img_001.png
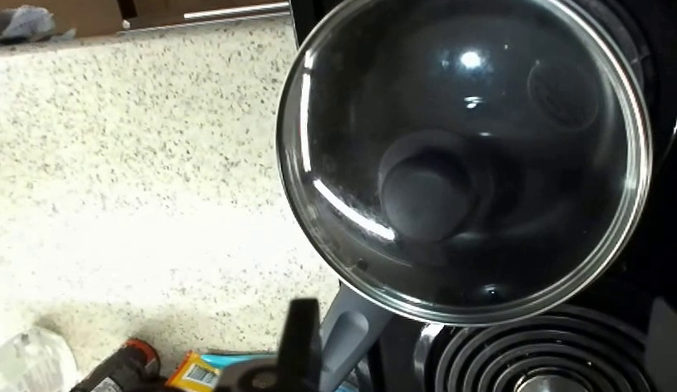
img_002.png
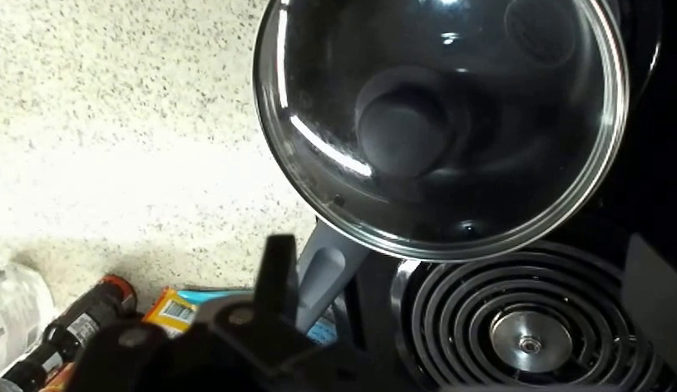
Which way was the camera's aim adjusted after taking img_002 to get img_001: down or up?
up

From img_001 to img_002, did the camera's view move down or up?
down

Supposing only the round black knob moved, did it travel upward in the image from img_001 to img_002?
yes

